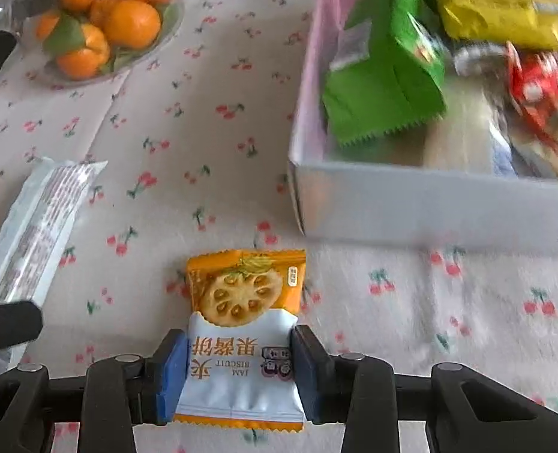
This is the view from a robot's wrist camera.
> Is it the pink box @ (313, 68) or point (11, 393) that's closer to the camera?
Point (11, 393).
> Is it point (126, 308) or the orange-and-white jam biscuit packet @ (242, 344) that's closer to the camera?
The orange-and-white jam biscuit packet @ (242, 344).
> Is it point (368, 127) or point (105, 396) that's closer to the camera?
Point (105, 396).
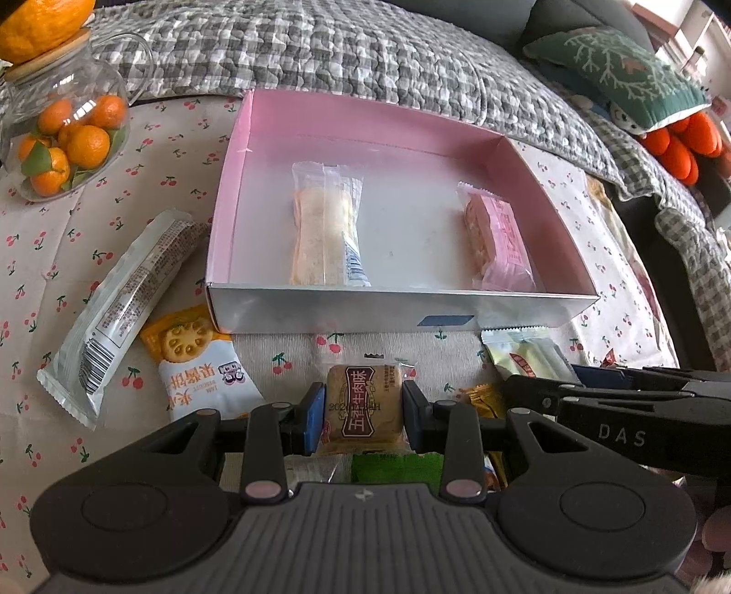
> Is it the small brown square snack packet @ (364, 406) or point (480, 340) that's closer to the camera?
The small brown square snack packet @ (364, 406).
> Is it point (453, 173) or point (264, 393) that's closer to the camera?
Point (264, 393).
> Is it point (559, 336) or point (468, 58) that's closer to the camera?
Point (559, 336).
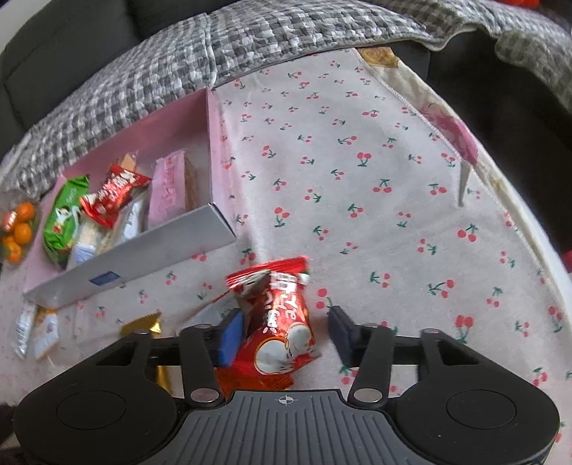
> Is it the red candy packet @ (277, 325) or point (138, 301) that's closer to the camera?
The red candy packet @ (277, 325).
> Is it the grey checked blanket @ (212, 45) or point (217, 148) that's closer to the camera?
Point (217, 148).
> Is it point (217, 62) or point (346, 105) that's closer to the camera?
Point (346, 105).
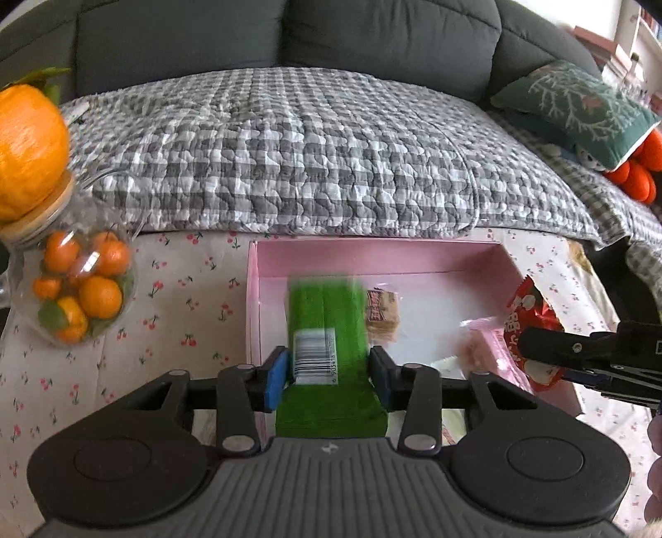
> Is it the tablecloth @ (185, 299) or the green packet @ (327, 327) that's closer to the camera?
The green packet.
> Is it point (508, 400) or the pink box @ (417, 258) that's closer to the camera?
Point (508, 400).
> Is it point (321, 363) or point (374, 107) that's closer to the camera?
Point (321, 363).
